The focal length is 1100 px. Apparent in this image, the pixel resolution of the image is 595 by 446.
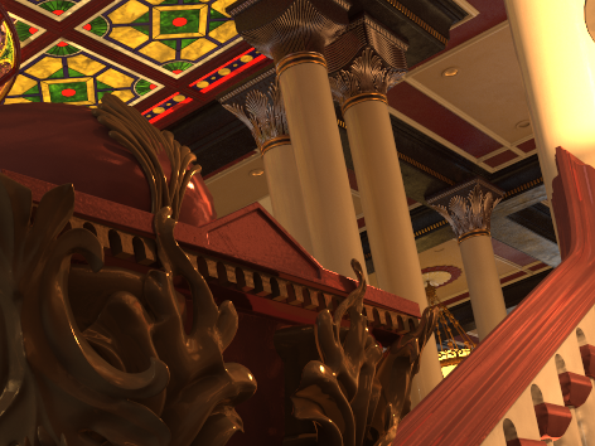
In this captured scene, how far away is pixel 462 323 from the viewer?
1711 cm

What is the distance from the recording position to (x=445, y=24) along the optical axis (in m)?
9.68

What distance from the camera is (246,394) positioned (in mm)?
788

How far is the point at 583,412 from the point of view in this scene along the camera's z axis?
6.40 ft

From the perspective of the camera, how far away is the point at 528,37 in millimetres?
2670

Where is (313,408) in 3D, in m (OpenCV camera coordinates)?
(0.01, 0.14, 0.87)

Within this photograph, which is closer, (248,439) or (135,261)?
(135,261)

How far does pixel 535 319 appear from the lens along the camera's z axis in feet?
6.19

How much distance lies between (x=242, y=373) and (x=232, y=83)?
940 centimetres

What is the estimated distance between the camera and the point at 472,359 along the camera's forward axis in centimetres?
166

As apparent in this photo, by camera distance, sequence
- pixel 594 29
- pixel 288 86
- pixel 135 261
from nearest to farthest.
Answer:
pixel 135 261 < pixel 594 29 < pixel 288 86

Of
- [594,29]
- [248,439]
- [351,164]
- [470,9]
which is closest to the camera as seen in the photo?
[248,439]

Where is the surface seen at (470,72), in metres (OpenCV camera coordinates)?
(1.58, -1.35, 10.71)

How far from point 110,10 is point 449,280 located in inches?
321

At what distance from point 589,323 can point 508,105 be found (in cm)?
963

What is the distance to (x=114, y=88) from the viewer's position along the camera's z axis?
9.92m

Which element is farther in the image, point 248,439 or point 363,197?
point 363,197

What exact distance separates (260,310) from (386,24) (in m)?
8.47

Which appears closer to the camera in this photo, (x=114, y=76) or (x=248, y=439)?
(x=248, y=439)

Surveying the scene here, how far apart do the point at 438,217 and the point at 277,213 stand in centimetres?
440

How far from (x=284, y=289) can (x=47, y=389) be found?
0.79 ft

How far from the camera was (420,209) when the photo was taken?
1331cm

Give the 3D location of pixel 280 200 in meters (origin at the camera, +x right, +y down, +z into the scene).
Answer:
(-0.15, -0.16, 9.26)
